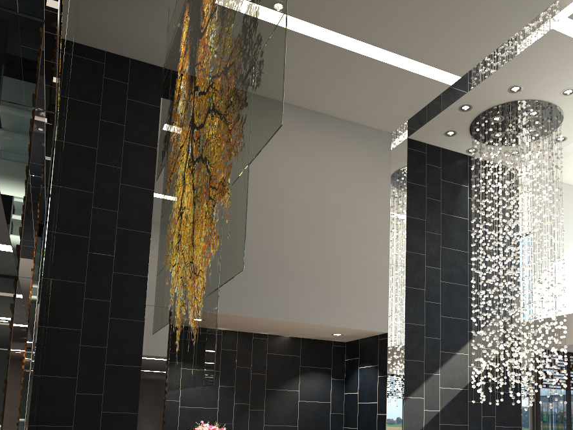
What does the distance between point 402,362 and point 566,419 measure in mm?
3473

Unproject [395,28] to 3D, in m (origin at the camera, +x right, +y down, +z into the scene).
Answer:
(1.25, -2.06, 7.01)

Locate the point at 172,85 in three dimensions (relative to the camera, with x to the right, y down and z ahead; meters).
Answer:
(-1.10, -1.21, 5.94)

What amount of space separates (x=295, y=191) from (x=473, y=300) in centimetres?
306

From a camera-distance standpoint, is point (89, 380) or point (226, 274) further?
point (89, 380)

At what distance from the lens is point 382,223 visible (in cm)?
861

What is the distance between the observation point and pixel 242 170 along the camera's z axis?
317cm

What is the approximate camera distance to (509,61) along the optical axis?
744 cm

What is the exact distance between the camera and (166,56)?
660cm

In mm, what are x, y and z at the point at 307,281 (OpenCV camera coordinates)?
(292, 911, 7817)

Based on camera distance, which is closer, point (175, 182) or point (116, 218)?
point (175, 182)

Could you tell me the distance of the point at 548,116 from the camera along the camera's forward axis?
8161 millimetres

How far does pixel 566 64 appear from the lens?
7.42 m

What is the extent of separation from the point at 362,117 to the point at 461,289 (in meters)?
3.06

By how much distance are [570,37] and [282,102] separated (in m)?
5.59

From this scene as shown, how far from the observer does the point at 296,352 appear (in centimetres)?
879

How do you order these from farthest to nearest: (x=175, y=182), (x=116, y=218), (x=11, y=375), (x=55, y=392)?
(x=116, y=218)
(x=55, y=392)
(x=175, y=182)
(x=11, y=375)

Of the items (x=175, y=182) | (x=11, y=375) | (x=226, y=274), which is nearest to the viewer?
(x=11, y=375)

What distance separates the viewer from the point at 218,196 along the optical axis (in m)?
3.59

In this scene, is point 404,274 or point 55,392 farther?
point 404,274

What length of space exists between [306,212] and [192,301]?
14.6 ft

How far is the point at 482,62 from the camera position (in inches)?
295

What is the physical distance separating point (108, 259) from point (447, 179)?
18.0ft
